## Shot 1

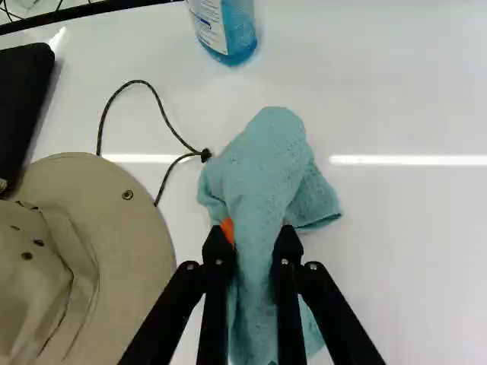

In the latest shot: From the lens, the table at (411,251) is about 0.188 m away.
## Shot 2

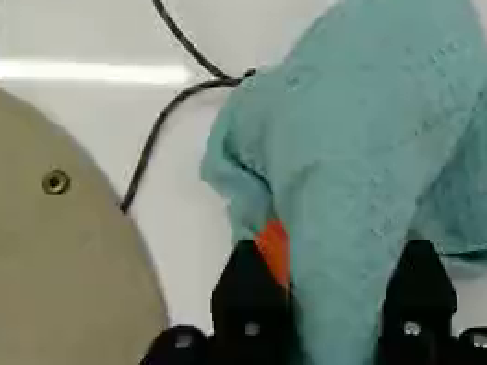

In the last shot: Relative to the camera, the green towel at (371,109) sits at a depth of 0.113 m.
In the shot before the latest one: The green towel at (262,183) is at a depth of 0.115 m.
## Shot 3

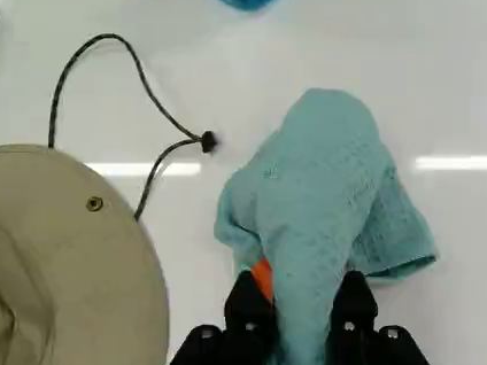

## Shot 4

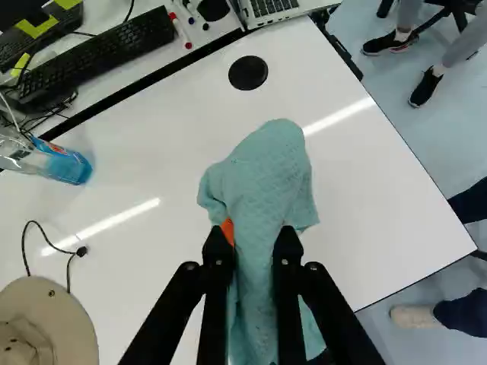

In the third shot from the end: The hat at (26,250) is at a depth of 0.238 m.
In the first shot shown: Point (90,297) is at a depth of 0.182 m.
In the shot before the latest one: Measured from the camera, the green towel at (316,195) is 0.113 m away.
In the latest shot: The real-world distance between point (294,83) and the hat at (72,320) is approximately 0.652 m.
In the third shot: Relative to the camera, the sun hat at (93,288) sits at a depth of 0.225 m.
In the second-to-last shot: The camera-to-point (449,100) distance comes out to 0.209 m.
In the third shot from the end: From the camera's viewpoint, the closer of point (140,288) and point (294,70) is point (294,70).
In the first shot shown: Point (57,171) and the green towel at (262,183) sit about 0.305 m from each other.
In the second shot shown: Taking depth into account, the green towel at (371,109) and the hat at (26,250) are 0.191 m apart.
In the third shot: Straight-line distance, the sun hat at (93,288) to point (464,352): 0.271 m.
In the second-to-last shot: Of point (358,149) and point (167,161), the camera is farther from point (167,161).
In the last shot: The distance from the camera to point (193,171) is 0.378 m.
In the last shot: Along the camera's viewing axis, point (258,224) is 0.111 m out.
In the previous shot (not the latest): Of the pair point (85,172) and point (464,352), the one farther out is point (85,172).
